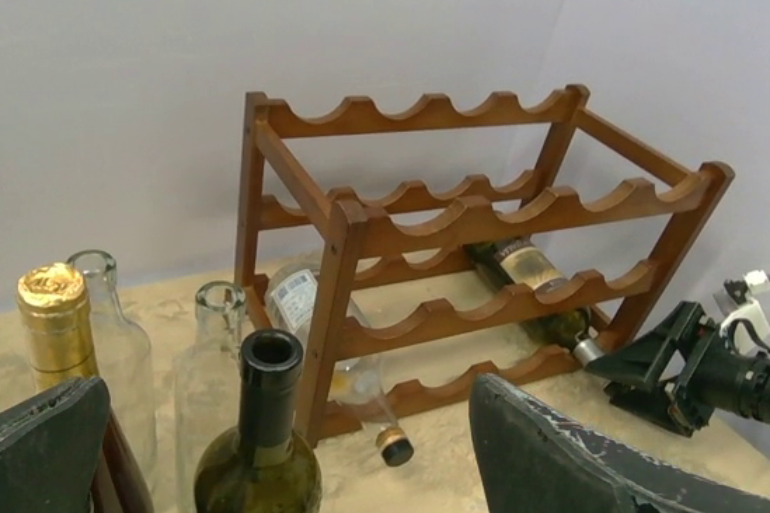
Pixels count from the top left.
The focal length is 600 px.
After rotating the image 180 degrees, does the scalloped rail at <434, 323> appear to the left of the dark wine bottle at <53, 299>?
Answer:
yes
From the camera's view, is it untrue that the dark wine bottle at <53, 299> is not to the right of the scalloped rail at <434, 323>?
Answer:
no
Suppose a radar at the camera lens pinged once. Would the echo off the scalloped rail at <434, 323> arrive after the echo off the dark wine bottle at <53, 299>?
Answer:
yes
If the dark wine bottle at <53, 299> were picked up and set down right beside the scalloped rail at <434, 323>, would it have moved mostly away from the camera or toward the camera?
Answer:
away from the camera
